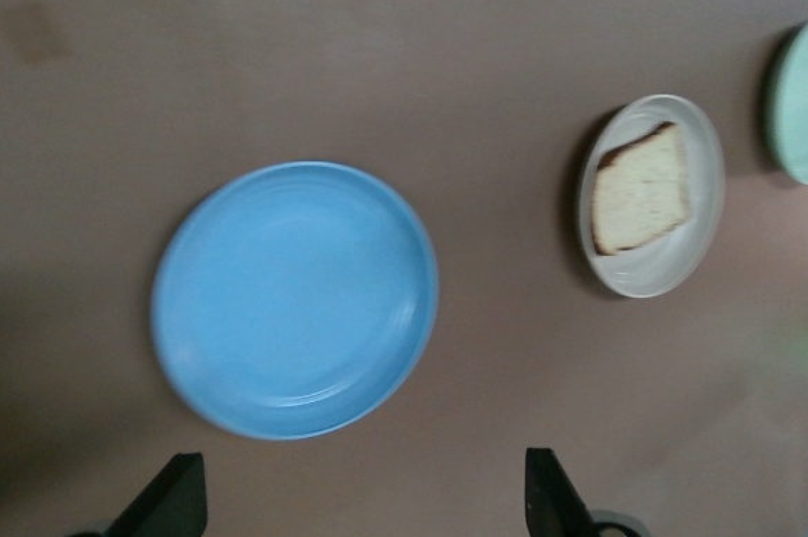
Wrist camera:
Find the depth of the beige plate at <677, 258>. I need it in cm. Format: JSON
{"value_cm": 56.9}

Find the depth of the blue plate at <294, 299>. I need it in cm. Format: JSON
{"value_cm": 39.0}

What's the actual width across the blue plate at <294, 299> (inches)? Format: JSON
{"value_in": 8.0}

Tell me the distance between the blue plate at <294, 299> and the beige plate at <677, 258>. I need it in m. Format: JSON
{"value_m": 0.411}

